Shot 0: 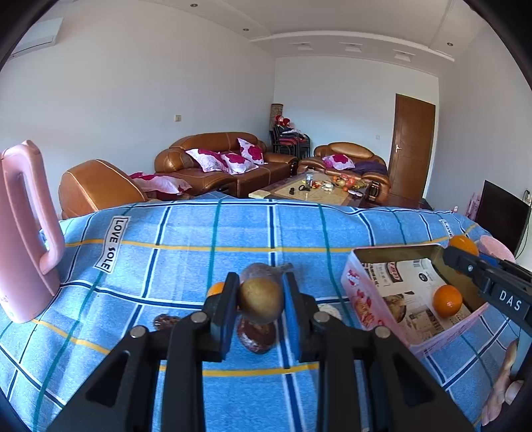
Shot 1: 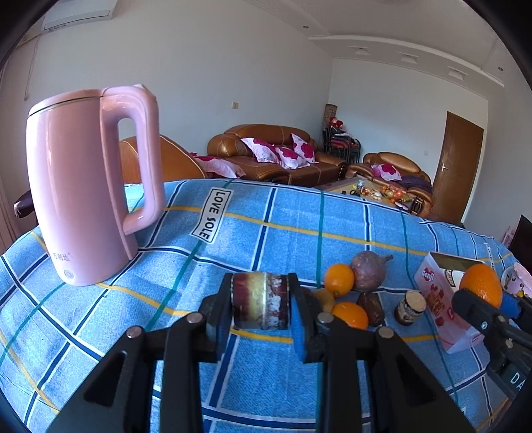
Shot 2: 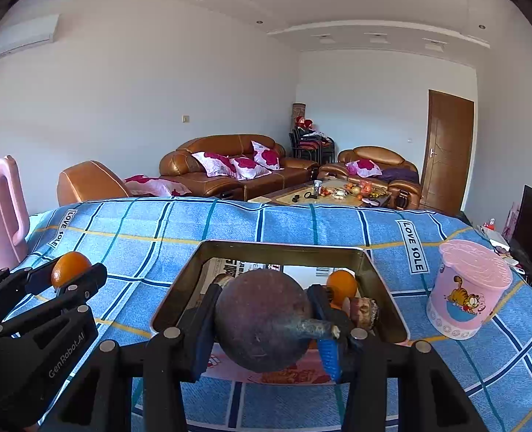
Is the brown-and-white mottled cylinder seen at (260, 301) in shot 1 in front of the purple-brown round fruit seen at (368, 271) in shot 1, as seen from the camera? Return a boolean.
True
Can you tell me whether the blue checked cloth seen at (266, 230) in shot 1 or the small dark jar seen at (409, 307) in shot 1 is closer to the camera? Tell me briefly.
Should be the small dark jar.
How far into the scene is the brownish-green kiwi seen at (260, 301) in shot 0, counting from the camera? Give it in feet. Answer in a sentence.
It's 0.3 feet away.
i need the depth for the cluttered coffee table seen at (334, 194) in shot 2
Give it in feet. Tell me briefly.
Maybe 5.8 feet.
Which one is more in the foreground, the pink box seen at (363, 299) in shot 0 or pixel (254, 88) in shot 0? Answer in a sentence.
The pink box seen at (363, 299) in shot 0 is closer to the camera.
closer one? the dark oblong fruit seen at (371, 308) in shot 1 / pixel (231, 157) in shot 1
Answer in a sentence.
The dark oblong fruit seen at (371, 308) in shot 1 is closer.
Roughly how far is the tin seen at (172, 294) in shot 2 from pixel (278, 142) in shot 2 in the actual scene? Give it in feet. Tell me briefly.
approx 13.3 feet
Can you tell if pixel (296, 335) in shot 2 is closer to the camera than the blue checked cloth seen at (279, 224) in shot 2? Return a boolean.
True
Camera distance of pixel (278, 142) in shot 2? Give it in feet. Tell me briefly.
Somewhere near 13.0 feet.
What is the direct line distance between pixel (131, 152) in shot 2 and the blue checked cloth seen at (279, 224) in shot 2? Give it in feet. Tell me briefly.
Around 7.7 feet.
